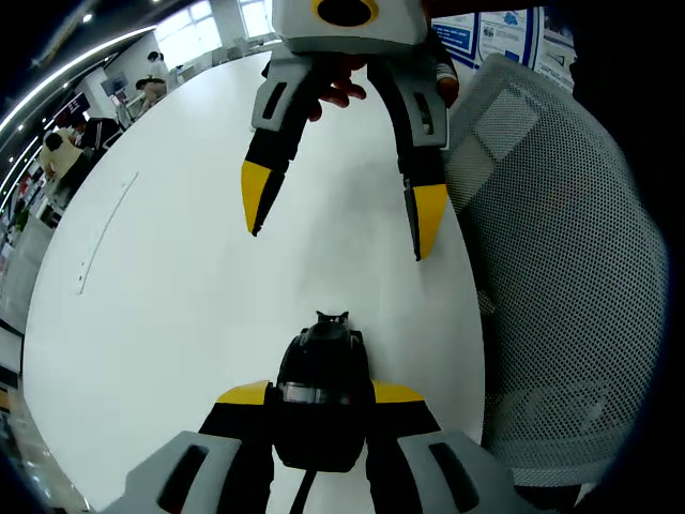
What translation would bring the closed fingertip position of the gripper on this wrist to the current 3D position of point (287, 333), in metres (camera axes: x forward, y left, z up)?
(0.067, 0.039, 0.008)

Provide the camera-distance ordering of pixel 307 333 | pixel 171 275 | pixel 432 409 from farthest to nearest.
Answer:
pixel 171 275, pixel 432 409, pixel 307 333

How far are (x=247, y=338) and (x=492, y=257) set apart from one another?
0.251 metres

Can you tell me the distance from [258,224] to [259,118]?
7.4 cm

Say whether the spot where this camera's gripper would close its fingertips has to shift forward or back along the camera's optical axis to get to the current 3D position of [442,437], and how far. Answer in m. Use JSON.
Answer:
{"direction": "back", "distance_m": 0.065}

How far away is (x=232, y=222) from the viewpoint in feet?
0.791

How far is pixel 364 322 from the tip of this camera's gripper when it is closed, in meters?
0.073

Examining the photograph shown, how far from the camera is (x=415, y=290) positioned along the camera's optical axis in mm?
190

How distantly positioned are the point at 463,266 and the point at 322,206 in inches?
6.31

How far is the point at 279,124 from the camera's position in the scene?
11.6 cm

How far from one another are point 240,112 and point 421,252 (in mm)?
510

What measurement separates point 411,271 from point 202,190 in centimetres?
29.5

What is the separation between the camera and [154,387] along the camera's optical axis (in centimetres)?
16.2

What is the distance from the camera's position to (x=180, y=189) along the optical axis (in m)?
0.288

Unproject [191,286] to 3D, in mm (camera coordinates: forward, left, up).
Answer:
(209, 148, -15)

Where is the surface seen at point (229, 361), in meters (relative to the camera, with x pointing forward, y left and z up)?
(0.174, 0.088, -0.078)

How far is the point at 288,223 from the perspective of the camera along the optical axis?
232 mm

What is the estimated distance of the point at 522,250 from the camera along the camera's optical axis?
0.152 m

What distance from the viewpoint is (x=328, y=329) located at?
12.1cm

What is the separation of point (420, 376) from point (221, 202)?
0.291 m

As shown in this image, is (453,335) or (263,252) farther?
(263,252)

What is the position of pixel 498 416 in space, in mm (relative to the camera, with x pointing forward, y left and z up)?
(136, -158, -135)

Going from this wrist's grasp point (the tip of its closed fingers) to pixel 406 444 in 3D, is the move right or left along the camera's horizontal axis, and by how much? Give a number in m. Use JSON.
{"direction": "right", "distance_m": 0.019}

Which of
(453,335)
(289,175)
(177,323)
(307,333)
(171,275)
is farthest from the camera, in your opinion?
(289,175)

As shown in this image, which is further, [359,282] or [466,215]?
[466,215]

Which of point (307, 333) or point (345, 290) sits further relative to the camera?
point (345, 290)

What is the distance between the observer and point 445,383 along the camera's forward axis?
0.153 metres
